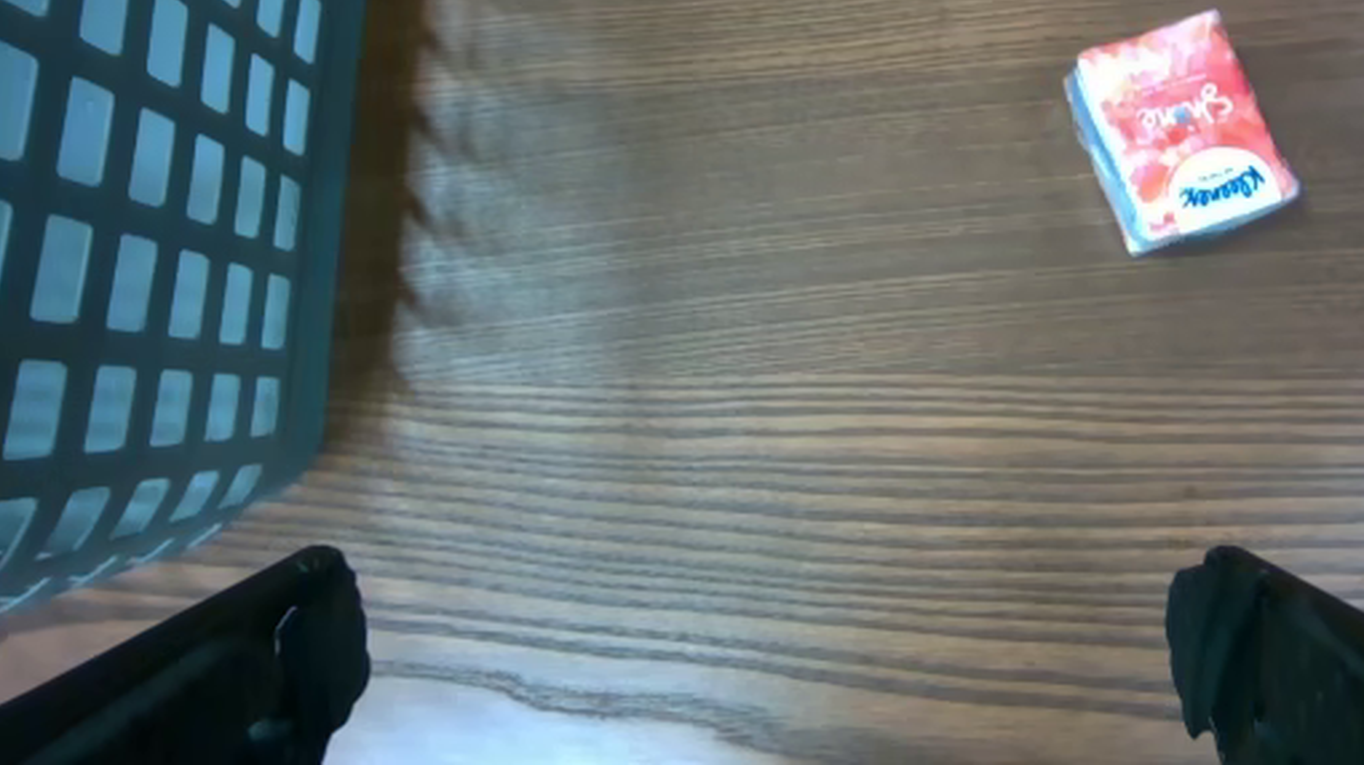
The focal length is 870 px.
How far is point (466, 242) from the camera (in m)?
0.359
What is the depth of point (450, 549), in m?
0.341
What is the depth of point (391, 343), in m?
0.357
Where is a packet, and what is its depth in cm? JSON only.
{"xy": [1196, 177], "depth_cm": 29.7}
